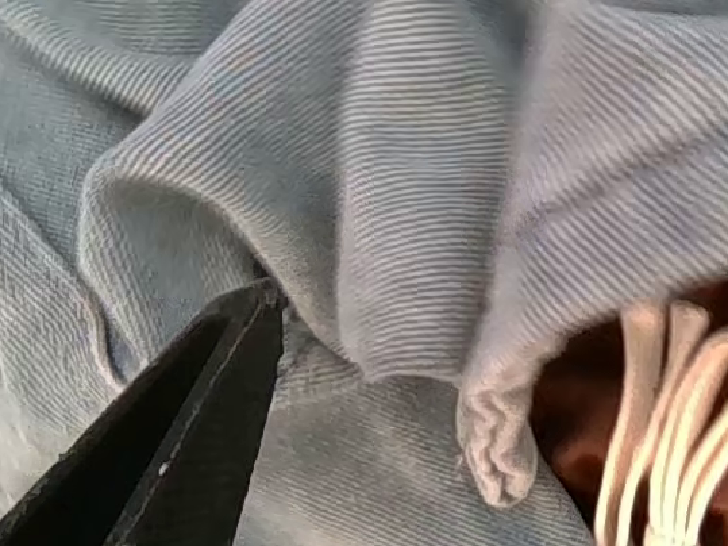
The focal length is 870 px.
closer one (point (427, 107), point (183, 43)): Point (427, 107).
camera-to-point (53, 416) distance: 8.3 inches.
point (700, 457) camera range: 6.3 inches.
